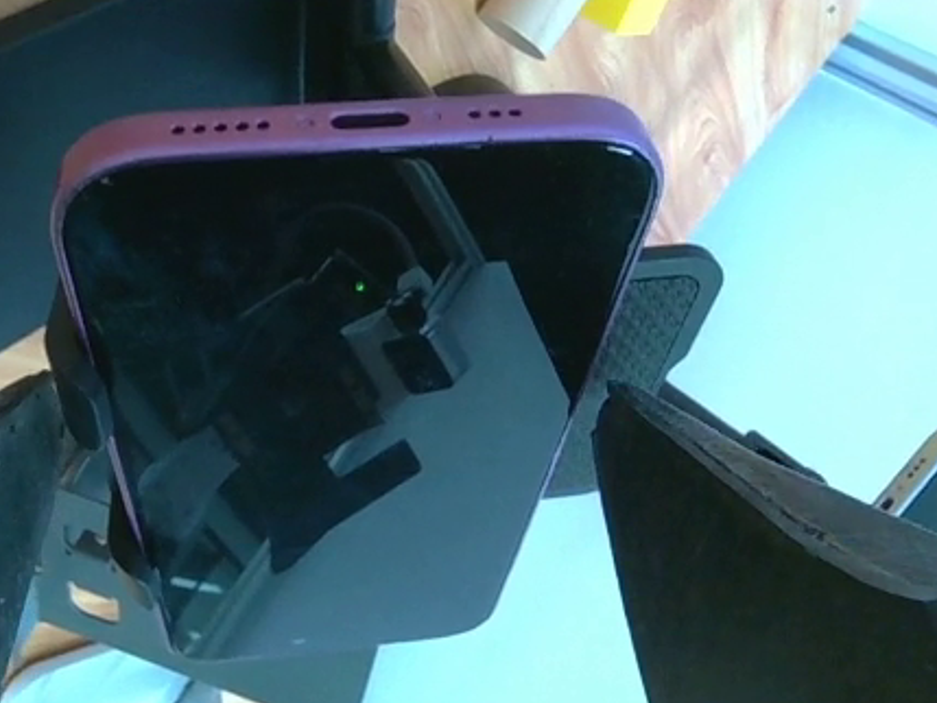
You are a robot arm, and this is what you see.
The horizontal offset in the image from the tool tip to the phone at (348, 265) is 0.3 centimeters to the right.
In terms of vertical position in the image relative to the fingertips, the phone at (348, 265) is further up.
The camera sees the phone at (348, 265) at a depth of 11.8 centimeters.
